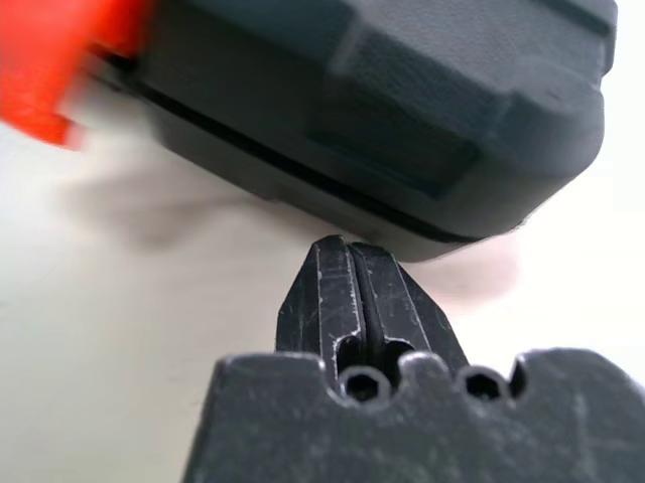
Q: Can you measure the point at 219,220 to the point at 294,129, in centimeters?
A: about 4.4cm
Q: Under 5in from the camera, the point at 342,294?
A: yes
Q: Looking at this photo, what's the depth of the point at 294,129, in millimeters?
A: about 78mm
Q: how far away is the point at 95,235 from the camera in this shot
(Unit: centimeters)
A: about 10.5cm
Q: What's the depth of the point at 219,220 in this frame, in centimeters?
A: about 11.2cm
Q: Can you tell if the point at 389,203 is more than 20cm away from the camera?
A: no
